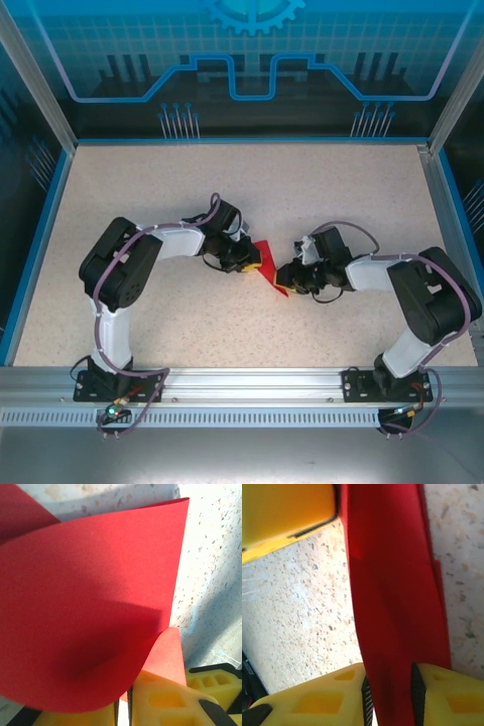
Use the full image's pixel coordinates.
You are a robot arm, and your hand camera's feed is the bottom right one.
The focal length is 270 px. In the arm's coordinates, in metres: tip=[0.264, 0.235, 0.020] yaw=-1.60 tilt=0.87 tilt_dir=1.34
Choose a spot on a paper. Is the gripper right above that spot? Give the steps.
Paper: at (388, 579)
Going straight down, the gripper lands at: (407, 667)
Gap right in the picture ≈ -0.011 m
Gap up in the picture ≈ 0.031 m
Picture right, in the arm's axes = (cos(yaw), sin(yaw)) = (cos(-1.60), sin(-1.60)) = (-0.029, -1.000)
Picture up, in the arm's axes = (-sin(yaw), cos(yaw)) = (1.000, -0.029)
Move = gap right · picture right + gap up · picture up = -0.011 · (-0.029, -1.000) + 0.031 · (1.000, -0.029) = (0.031, 0.010) m
Target = tip + move = (0.264, 0.235) + (0.031, 0.010) = (0.295, 0.245) m
Distance to move = √(0.031² + 0.010²) = 0.033 m
Lined up (within 0.02 m)? 0.033 ≥ 0.02, so no
